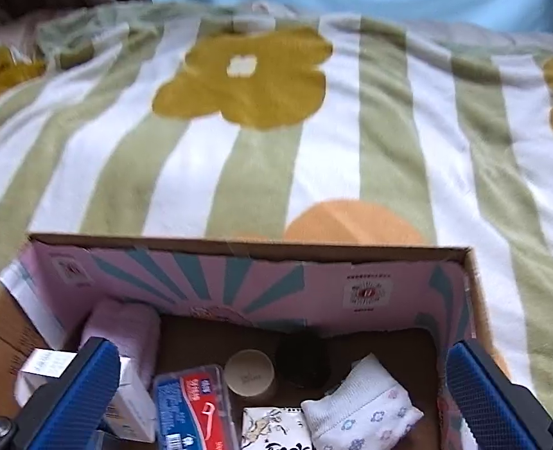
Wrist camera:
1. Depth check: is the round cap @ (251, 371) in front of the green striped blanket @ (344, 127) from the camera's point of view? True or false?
true
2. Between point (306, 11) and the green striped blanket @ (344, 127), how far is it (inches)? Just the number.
14.1
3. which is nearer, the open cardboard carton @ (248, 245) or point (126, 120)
open cardboard carton @ (248, 245)
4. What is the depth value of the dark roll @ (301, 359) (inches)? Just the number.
10.4
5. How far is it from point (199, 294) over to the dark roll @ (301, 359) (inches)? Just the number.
3.4
